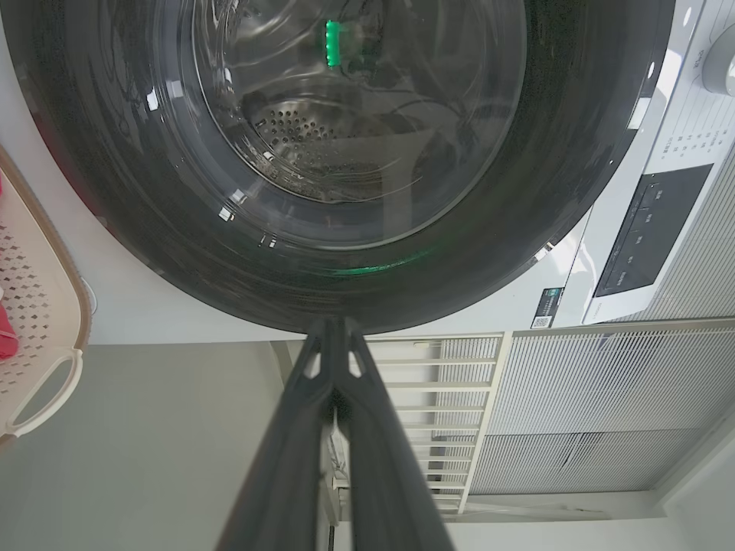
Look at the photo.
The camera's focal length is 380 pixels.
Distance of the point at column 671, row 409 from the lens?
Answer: 207 centimetres
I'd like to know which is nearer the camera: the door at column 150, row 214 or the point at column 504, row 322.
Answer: The door at column 150, row 214
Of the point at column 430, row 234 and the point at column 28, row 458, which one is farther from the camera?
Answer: The point at column 28, row 458
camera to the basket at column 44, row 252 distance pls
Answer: 38 centimetres
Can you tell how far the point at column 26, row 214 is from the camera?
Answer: 35 centimetres
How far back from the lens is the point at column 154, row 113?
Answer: 32 centimetres
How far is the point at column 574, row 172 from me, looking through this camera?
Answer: 32 centimetres
